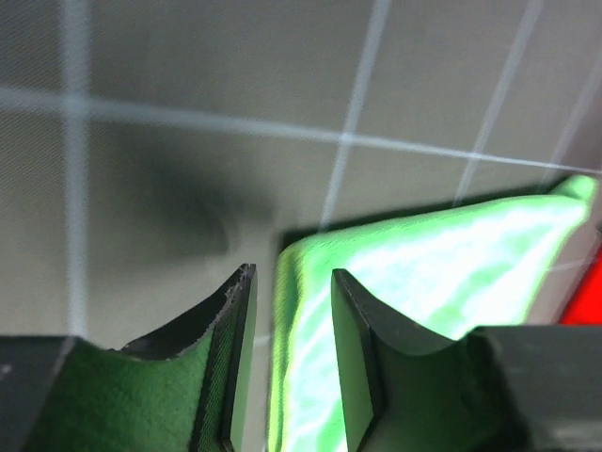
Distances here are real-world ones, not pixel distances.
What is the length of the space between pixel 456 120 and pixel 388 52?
6.5cm

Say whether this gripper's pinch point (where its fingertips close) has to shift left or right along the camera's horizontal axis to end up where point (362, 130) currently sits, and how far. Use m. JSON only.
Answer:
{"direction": "right", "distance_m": 0.031}

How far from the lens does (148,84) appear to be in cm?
11.4

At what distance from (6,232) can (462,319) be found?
0.29 meters

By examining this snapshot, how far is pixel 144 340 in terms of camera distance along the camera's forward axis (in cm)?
7.6

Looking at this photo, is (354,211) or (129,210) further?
(354,211)

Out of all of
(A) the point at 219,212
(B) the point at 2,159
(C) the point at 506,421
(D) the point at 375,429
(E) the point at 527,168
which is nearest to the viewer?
(C) the point at 506,421

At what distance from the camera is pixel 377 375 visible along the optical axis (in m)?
0.07

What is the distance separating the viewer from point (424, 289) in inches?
9.77

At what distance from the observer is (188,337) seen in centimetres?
7.8

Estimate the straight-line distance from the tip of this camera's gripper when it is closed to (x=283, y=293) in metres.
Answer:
0.04

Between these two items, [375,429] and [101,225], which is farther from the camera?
[101,225]

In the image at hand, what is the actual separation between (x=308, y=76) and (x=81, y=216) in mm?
95

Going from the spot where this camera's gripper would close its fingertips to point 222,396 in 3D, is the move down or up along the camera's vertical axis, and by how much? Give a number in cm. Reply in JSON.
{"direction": "down", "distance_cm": 2.0}

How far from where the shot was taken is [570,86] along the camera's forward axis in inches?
9.63

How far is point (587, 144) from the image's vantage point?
0.976ft

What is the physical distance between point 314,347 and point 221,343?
136 mm

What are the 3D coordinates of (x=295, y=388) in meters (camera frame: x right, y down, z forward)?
(-0.004, 0.095, 0.218)

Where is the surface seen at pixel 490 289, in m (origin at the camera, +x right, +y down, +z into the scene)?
(0.150, 0.049, 0.292)

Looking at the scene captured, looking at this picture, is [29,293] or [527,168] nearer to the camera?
[29,293]

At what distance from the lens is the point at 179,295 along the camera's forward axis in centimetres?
15.5

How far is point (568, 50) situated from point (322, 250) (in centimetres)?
20.2

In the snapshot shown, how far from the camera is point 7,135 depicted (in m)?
0.10

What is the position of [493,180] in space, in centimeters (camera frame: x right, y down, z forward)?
(12.8, -3.2, 24.5)

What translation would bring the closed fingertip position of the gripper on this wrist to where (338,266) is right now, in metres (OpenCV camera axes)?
(0.021, 0.001, 0.036)

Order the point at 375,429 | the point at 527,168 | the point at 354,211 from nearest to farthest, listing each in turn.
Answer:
the point at 375,429 < the point at 354,211 < the point at 527,168
